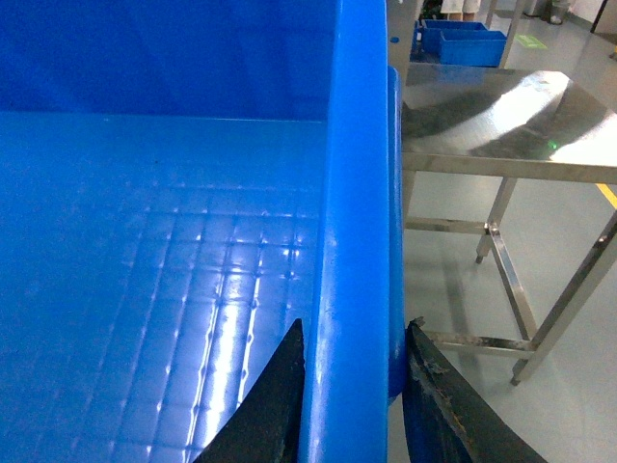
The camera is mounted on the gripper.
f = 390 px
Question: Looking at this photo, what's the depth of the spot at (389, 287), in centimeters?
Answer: 8 cm, roughly.

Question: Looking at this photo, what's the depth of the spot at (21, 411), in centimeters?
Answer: 22 cm, roughly.

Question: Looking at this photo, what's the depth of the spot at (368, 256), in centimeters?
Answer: 8 cm, roughly.

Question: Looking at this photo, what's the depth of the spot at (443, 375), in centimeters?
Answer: 7 cm, roughly.

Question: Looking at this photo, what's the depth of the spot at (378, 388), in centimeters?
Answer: 7 cm, roughly.

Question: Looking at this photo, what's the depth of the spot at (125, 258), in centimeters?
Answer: 26 cm, roughly.

